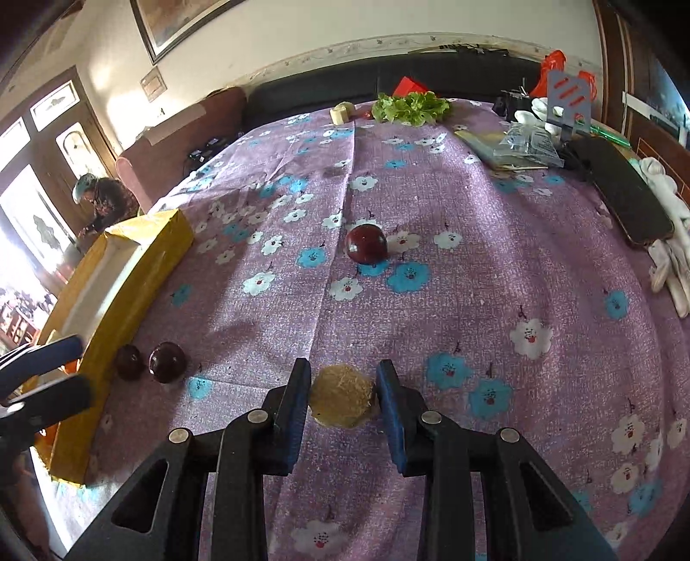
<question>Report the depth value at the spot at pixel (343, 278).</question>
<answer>Roughly 0.170 m.</answer>
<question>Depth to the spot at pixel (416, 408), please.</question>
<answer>Roughly 0.082 m.</answer>
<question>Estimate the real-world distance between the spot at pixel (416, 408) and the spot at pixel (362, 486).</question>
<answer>Roughly 0.050 m.</answer>
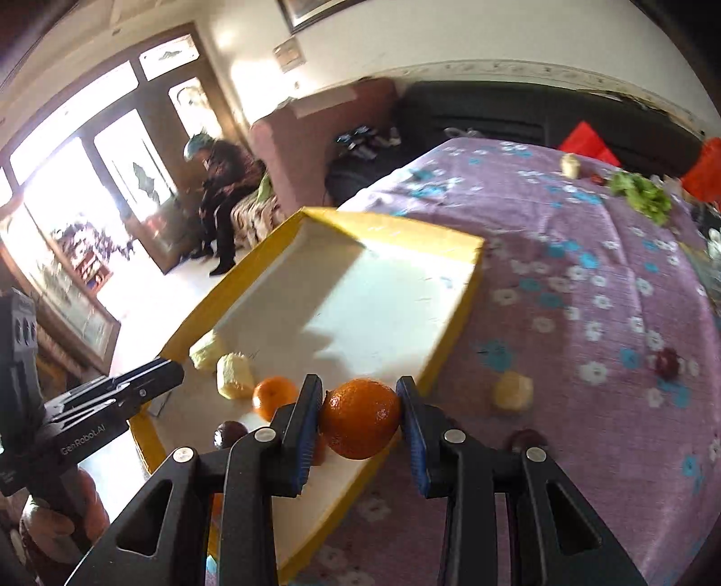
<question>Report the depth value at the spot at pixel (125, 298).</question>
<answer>Roughly 2.508 m.</answer>
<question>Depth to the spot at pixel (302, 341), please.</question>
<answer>Roughly 0.242 m.</answer>
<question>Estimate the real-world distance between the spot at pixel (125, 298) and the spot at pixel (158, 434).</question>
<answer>Roughly 3.506 m.</answer>
